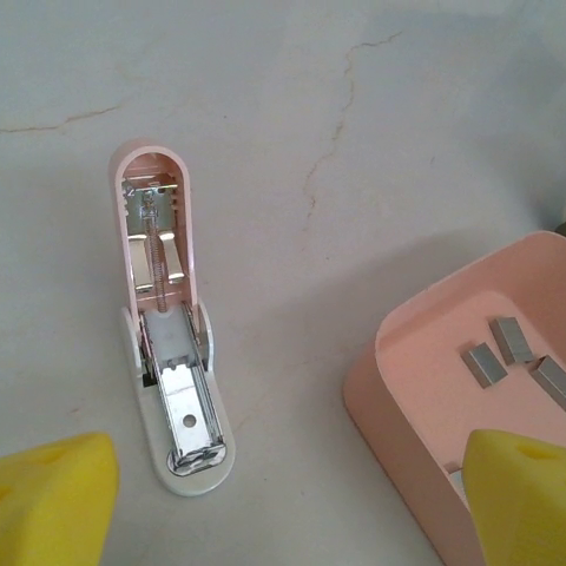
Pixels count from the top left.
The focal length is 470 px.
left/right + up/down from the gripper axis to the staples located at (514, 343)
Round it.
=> The gripper should go 11 centimeters right and 5 centimeters down.
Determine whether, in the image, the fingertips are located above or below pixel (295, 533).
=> In the image, the fingertips are above pixel (295, 533).
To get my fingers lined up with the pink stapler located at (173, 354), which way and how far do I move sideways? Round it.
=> Close to 4 centimeters left.
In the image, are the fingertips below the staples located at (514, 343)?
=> Yes.
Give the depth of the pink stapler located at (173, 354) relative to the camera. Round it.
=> I'd estimate 16 centimeters.
